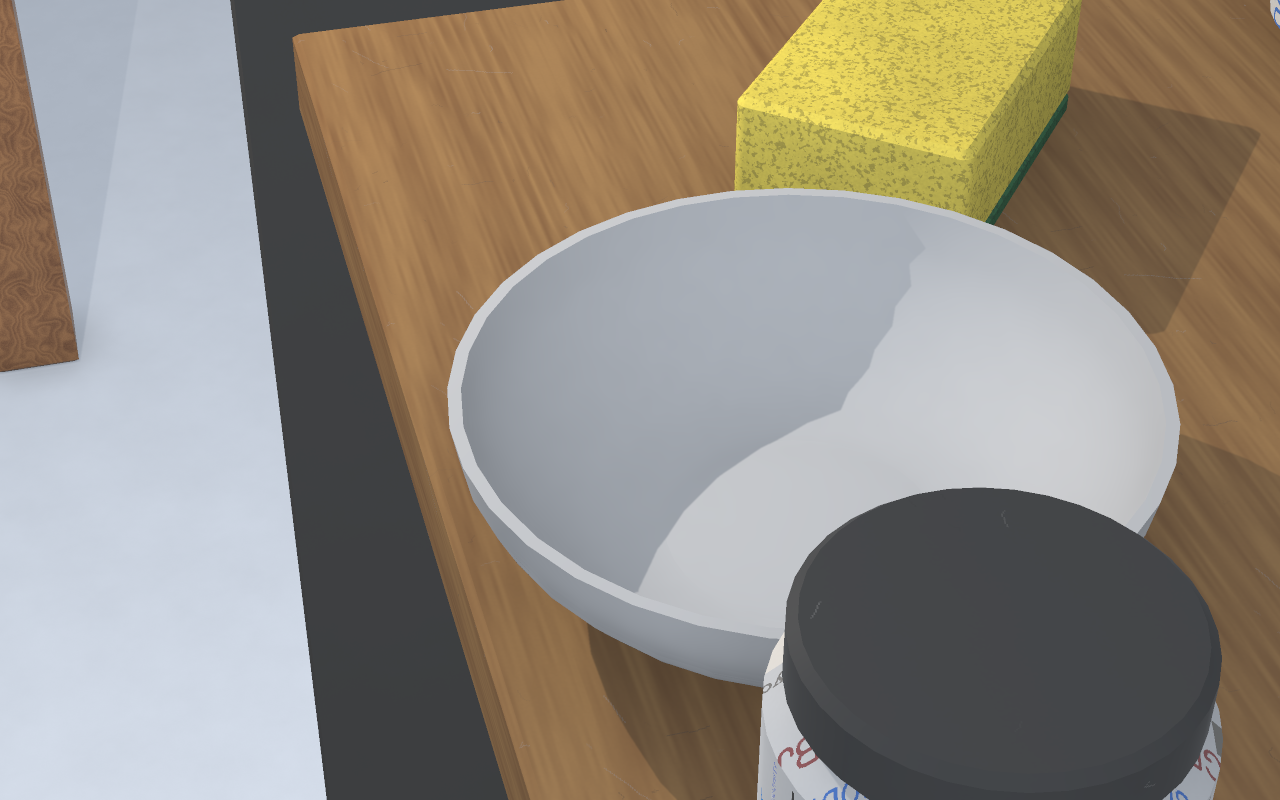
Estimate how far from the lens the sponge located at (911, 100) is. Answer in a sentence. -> The distance between the lens and the sponge located at (911, 100) is 60.1 centimetres.
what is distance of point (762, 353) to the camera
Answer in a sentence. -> The distance between the lens and point (762, 353) is 56.1 centimetres.
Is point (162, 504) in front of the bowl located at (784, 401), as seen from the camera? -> No
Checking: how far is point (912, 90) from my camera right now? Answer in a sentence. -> Measured from the camera, point (912, 90) is 60.5 centimetres away.
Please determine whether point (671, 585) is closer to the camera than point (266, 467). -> Yes
